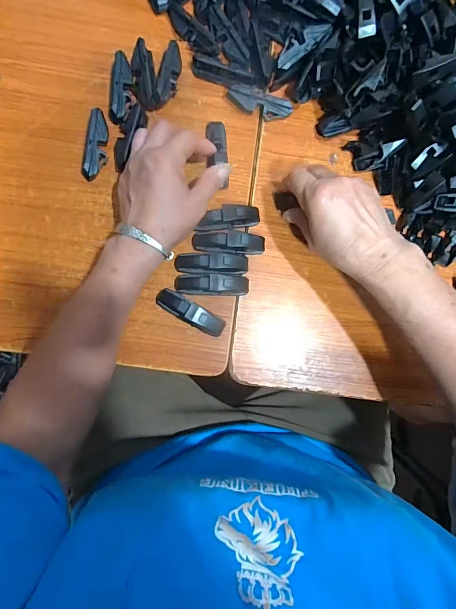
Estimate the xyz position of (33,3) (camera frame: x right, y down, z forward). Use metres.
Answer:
(-0.217, -0.336, 0.397)

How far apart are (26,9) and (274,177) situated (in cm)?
33.2

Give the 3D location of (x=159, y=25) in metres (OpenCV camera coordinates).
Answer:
(-0.079, -0.320, 0.408)

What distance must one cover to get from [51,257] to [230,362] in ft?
0.718

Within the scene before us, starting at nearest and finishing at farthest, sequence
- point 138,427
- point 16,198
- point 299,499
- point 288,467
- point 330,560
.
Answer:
point 330,560, point 299,499, point 288,467, point 16,198, point 138,427

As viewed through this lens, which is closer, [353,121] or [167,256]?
[167,256]

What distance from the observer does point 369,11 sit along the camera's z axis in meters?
0.365

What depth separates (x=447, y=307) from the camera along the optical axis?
11.83 inches

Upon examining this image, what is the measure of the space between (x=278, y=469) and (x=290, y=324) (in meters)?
0.149

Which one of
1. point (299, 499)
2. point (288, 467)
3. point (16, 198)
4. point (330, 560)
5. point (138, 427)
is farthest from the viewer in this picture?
point (138, 427)

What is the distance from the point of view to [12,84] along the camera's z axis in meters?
0.386

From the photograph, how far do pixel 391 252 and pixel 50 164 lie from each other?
0.356 metres

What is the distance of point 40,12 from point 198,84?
0.623ft

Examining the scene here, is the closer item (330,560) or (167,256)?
(330,560)

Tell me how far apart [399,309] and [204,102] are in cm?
30.9

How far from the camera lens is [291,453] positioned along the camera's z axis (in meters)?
0.361

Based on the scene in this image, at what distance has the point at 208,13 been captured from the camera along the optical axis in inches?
15.70

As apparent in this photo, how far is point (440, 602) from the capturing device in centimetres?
19.8

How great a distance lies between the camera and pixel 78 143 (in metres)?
0.388

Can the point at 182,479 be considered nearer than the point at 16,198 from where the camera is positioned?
Yes

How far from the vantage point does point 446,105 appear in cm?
35.8

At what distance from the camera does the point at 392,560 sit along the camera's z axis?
221mm

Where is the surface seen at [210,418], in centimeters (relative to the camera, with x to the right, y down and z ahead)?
(-2.3, 14.6, 45.4)
